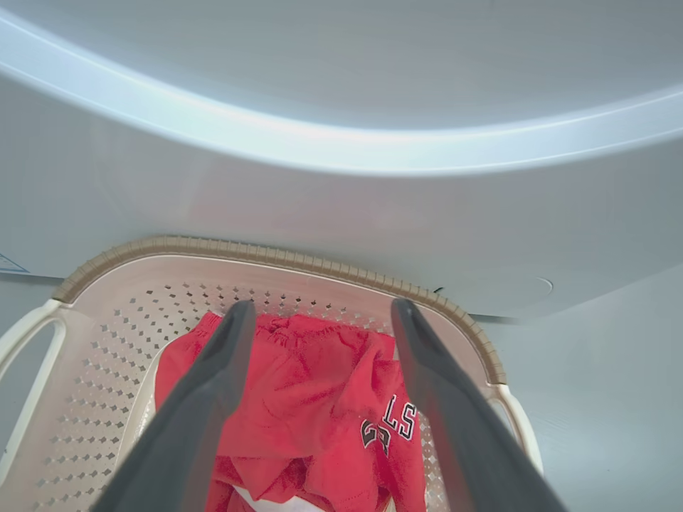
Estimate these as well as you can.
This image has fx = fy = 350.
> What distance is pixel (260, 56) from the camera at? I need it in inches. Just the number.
4.6
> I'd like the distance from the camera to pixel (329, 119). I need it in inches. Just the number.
5.5
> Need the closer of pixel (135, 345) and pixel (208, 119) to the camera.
pixel (208, 119)
